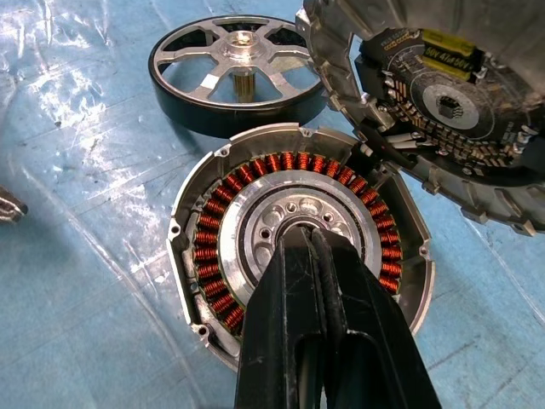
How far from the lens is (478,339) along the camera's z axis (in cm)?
14.8

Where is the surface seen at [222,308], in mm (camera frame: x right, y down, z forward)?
(-16, 34, 111)

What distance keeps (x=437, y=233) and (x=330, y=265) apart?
11.2 cm

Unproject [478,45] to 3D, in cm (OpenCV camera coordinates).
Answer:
(3.9, -3.1, 6.4)

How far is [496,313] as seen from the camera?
0.503 feet

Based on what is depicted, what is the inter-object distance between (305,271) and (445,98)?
0.191ft

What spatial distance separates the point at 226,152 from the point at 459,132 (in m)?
0.08

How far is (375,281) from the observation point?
7.1 cm

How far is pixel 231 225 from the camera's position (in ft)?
0.40

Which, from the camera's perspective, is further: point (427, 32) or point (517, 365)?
point (517, 365)

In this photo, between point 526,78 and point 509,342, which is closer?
point 526,78

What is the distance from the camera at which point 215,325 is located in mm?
109

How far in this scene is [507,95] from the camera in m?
0.07

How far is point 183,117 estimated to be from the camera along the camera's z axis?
0.14 meters

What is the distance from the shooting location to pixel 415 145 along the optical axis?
112 millimetres

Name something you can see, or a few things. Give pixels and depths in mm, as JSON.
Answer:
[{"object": "lid", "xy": [443, 102], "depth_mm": 89}, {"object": "motor housing", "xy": [263, 196], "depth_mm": 127}]

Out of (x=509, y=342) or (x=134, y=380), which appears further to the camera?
(x=509, y=342)

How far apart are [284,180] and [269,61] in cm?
5.6
